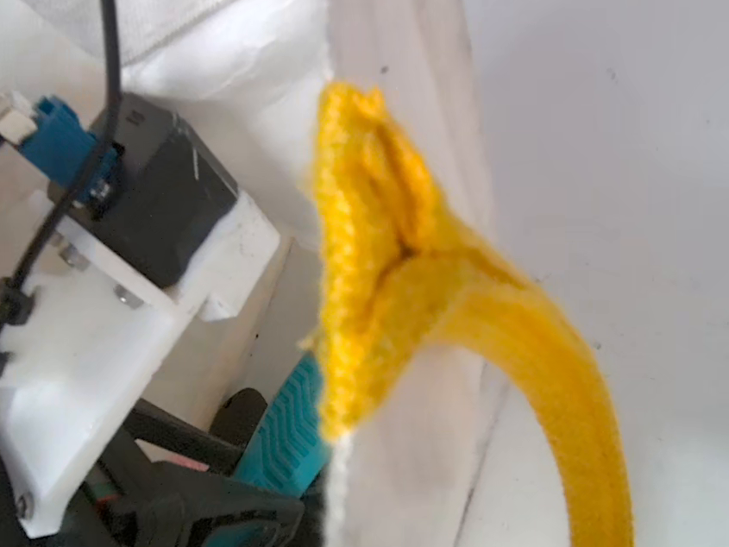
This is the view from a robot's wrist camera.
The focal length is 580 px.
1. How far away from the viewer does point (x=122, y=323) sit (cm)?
12.3
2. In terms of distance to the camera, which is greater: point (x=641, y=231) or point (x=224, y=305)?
point (x=641, y=231)
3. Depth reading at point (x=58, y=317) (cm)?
12.8
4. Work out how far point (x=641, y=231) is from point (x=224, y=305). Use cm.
23.6
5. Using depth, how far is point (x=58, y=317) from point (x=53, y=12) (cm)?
6.9
